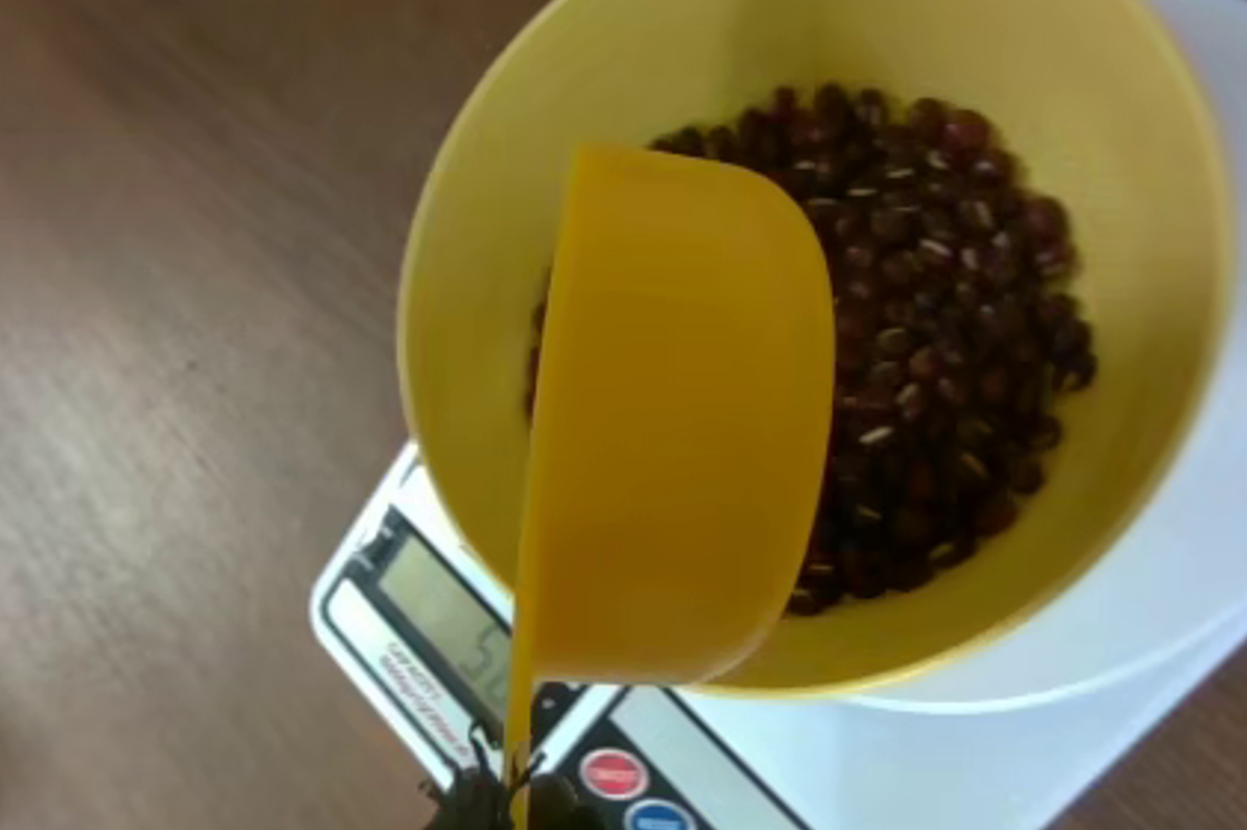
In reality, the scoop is 1.1 inches wide.
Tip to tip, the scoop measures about 2.2 inches.
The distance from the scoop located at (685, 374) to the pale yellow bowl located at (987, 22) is 4.2 inches.
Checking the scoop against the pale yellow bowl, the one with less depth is the scoop.
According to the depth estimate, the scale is 7.5 inches from the camera.
